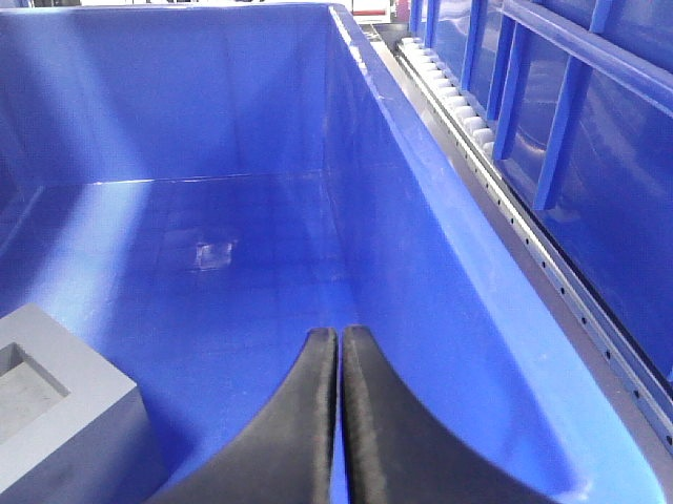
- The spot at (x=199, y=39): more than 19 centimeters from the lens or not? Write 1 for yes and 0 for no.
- 1
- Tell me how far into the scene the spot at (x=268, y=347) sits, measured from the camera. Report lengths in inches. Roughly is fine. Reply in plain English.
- The z-distance from the camera to the spot at (x=268, y=347) is 14 inches.
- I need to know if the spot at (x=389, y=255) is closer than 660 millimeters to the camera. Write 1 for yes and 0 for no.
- 1
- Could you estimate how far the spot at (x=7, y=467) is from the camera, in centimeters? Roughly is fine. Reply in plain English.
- The distance from the camera to the spot at (x=7, y=467) is 20 centimeters.
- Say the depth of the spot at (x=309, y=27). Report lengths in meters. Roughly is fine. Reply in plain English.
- The depth of the spot at (x=309, y=27) is 0.47 meters.
